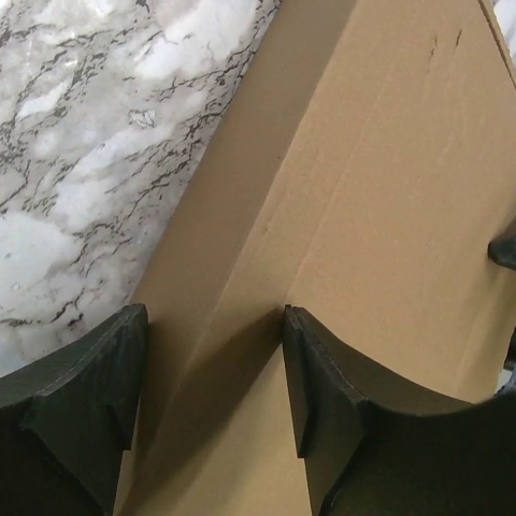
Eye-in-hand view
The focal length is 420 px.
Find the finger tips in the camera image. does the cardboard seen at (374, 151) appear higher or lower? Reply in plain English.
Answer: The cardboard seen at (374, 151) is higher in the camera image.
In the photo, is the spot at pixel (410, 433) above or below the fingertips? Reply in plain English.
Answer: The spot at pixel (410, 433) appears below the fingertips in the photo.
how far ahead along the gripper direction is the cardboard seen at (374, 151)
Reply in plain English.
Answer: In the pointing direction, the distance still to close between the jaws and the cardboard is 0.06 m.
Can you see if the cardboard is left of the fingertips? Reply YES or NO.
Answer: NO.
